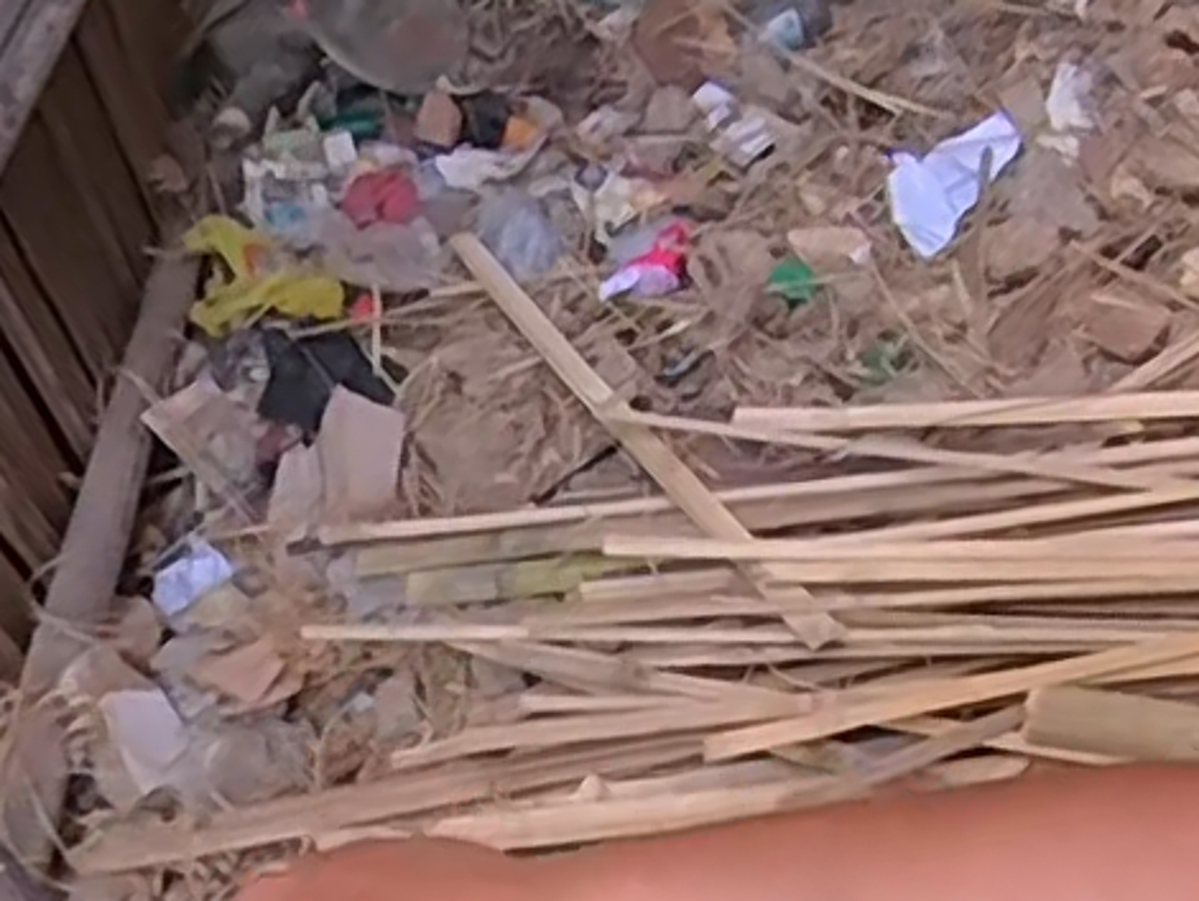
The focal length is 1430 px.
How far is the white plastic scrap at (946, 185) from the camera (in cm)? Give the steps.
Opposite edges: (1006, 114), (907, 246)
True span ≈ 15.0 cm
Span in the image = √((1006 - 907)² + (246 - 114)²) = 165 px
Depth = focal length × true span / span in the image = 1430 × 15.0 / 165 = 130.0 cm
